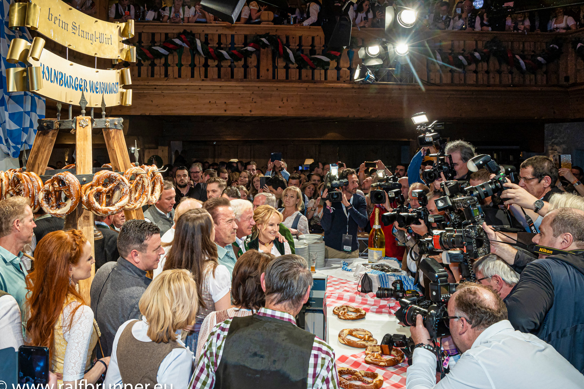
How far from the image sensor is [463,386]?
147cm

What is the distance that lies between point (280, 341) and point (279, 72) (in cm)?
710

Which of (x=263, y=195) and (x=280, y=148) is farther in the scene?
(x=280, y=148)

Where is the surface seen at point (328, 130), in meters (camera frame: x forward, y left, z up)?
(10.40, -0.87, 1.53)

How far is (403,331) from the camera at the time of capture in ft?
9.07

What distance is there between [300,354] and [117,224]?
297cm

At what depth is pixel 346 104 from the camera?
833 centimetres

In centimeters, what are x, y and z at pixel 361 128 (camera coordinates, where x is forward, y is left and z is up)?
(1048, -168, 160)

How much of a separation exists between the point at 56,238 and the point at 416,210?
1942mm

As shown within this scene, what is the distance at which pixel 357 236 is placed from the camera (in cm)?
505

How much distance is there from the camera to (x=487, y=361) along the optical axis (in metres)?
1.47

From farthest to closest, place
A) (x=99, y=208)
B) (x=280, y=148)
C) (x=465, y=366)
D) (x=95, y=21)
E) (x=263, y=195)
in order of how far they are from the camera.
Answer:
(x=280, y=148) > (x=263, y=195) > (x=95, y=21) > (x=99, y=208) > (x=465, y=366)

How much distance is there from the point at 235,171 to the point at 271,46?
2.48 m

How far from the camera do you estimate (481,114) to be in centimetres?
861

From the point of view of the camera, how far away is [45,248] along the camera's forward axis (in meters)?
2.04

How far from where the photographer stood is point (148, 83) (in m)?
7.75

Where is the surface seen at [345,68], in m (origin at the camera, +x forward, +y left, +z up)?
(8.18, -1.01, 2.36)

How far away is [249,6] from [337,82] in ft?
7.83

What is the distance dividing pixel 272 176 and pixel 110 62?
3896 millimetres

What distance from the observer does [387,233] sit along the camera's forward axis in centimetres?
460

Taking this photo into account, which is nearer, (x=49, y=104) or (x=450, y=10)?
(x=49, y=104)

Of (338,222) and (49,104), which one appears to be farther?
(49,104)

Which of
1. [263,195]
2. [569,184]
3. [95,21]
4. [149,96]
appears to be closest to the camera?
[95,21]
